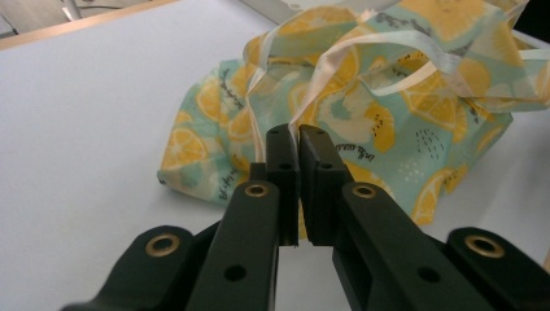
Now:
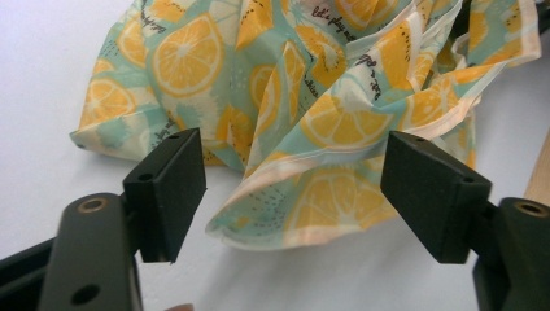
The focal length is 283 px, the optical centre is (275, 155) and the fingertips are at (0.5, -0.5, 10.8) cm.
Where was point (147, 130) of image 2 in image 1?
[215, 173]
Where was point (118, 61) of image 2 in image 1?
[195, 114]
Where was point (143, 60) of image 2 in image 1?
[214, 114]
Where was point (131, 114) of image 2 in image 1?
[205, 160]
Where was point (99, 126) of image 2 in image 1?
[182, 167]
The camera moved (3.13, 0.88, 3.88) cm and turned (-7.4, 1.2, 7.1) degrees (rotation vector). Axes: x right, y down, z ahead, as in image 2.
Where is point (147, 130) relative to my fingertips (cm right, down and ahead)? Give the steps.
Same point in image 1: (215, 173)
Lens distortion: small
Without the rotation = (215, 173) rotated by (7.4, -1.2, -7.1) degrees = (209, 144)
Shift in x = 209 - 147 = 62 px
Pixels from centre = 209 - 275 = -66 px
Depth = (focal length * move right - pixels from centre * move ahead) / shift = (283 * 3.13 - (-66) * 3.88) / 62 = (885.79 - (-256.08)) / 62 = 1141.87 / 62 = 18.4 cm
Right of the camera = (x - centre x) * depth / focal length = (147 - 275) * 18.4 / 283 = -8.3 cm
Down from the camera = (y - centre y) * depth / focal length = (130 - 155) * 18.4 / 283 = -1.6 cm
From the fingertips = (right, down, depth) - fingertips = (-8.3, -1.6, 18.4) - (0.5, -0.5, 10.8) = (-8.8, -1.1, 7.6) cm
Would the fingertips close on that exact spot? no
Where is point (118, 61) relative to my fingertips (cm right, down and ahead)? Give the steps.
Same point in image 1: (195, 114)
Lens distortion: small
Without the rotation = (195, 114) rotated by (7.4, -1.2, -7.1) degrees = (180, 87)
Shift in x = 180 - 118 = 62 px
Pixels from centre = 180 - 275 = -95 px
Depth = (focal length * move right - pixels from centre * move ahead) / shift = (283 * 3.13 - (-95) * 3.88) / 62 = (885.79 - (-368.6)) / 62 = 1254.39 / 62 = 20.2 cm
Right of the camera: about -11.3 cm
Down from the camera: about -6.9 cm
From the fingertips = (right, down, depth) - fingertips = (-11.3, -6.9, 20.2) - (0.5, -0.5, 10.8) = (-11.8, -6.4, 9.4) cm
Would the fingertips close on that exact spot? no
